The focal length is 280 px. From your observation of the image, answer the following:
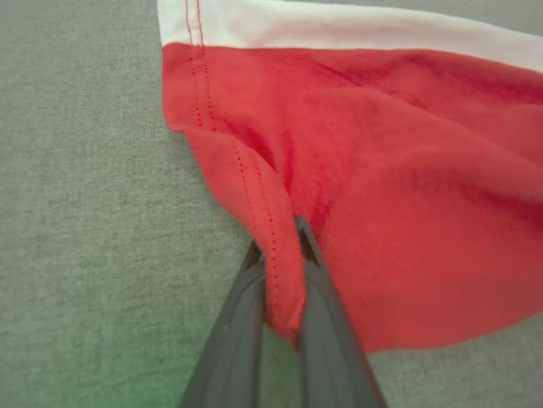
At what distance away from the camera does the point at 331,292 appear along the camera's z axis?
7.1 cm

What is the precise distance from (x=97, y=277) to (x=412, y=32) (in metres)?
0.172

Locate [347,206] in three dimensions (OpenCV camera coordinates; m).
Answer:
(0.028, 0.001, 0.103)

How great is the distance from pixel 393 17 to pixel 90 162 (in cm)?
15.2

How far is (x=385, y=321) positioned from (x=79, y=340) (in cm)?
10.1

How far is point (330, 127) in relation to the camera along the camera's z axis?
0.399 feet

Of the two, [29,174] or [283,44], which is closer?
[29,174]

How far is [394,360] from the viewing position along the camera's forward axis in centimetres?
9.3

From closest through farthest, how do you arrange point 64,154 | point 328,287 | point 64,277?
1. point 328,287
2. point 64,277
3. point 64,154

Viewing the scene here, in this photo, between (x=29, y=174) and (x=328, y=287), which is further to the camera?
(x=29, y=174)

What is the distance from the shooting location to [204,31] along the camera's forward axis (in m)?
0.132

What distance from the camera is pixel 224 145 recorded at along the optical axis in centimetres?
10.4

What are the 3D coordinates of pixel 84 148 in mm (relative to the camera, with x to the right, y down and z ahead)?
(-77, -23, 116)

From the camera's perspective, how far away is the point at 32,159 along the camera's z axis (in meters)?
0.112

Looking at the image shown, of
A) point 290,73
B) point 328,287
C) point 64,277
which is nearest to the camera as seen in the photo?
point 328,287

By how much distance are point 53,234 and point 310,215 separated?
0.093 meters

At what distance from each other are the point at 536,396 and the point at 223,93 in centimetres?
17.5

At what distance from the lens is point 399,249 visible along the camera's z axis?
0.315 feet

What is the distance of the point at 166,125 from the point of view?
0.412 ft

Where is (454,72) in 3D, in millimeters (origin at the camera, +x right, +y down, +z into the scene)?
(89, -64, 133)

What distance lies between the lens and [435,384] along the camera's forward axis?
9.1 centimetres

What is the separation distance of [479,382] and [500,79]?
5.39 inches

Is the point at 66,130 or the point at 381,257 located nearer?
the point at 381,257
